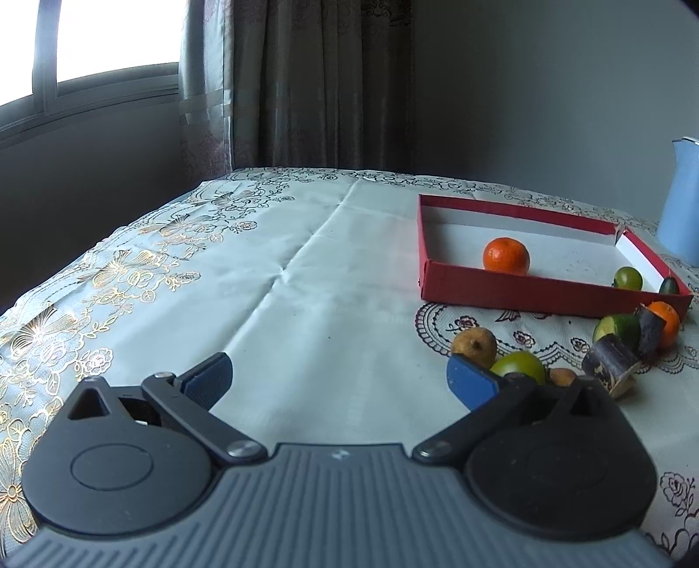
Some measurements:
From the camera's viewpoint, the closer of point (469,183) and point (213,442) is point (213,442).
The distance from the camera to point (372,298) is 10 in.
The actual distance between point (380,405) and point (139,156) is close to 32 in.
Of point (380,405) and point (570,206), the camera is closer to point (380,405).
